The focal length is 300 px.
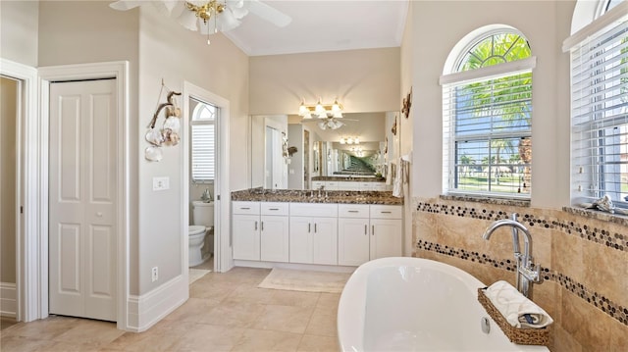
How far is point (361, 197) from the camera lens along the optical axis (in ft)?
12.1

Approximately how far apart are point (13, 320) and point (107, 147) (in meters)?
1.61

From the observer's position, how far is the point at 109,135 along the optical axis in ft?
7.73

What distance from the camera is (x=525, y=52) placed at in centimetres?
209

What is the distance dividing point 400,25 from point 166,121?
8.56 ft

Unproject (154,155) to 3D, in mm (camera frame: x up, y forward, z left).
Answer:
(162, 2369, 1257)

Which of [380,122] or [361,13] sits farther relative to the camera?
[380,122]

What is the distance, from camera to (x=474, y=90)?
2332mm

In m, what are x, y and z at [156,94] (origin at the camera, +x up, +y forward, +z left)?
(0.66, 2.43, 1.28)

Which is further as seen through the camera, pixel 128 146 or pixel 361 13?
pixel 361 13

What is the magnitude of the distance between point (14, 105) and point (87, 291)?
166 centimetres

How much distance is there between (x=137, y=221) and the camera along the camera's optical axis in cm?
228

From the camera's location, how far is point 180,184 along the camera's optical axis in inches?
107

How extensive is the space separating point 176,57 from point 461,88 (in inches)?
95.6

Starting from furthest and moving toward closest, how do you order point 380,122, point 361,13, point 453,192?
point 380,122 → point 361,13 → point 453,192

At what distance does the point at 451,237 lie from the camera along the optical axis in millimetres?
2322

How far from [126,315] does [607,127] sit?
3.31 meters

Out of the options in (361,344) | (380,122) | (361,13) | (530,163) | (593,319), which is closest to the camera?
(361,344)

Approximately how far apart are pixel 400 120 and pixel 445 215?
1577mm

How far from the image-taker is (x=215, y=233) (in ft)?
11.9

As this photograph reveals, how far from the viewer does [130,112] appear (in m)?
2.28

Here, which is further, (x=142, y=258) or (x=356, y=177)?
(x=356, y=177)

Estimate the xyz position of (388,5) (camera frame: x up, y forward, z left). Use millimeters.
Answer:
(1661, 2924, -721)
